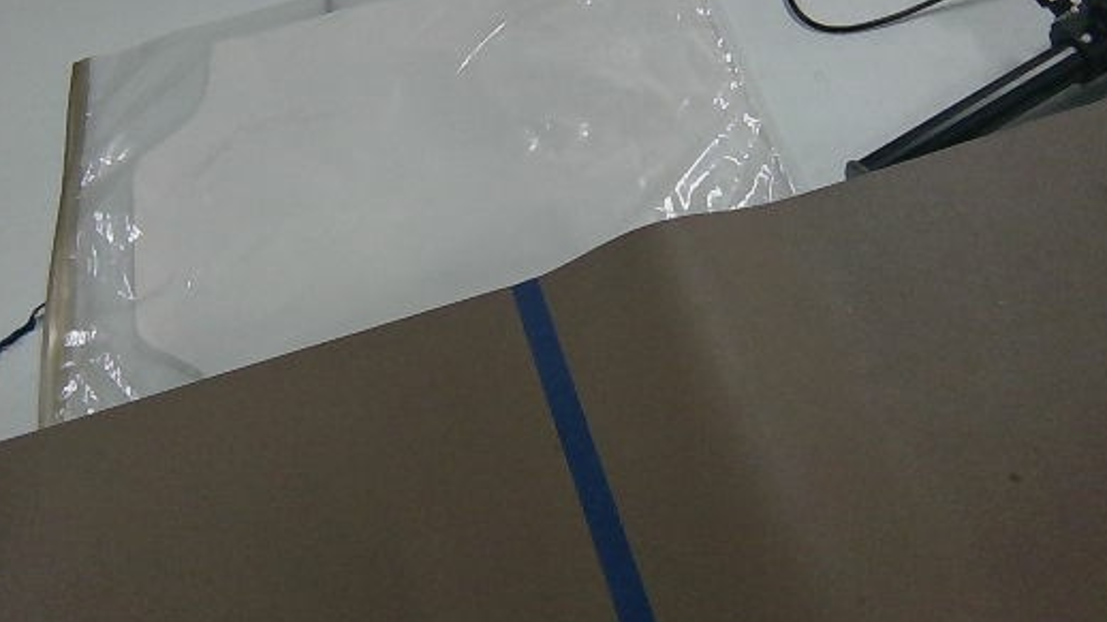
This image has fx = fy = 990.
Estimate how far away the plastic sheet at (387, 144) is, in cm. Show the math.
True span ≈ 37.3 cm
Edge pixels: (56, 246), (724, 42)
Span in the image = sqrt((724 - 56)^2 + (246 - 42)^2) = 698 px
Depth = focal length * true span / span in the image = 990 * 37.3 / 698 = 52.9 cm
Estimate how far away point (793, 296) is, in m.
0.34
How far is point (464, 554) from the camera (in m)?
0.31
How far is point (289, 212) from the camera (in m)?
0.51
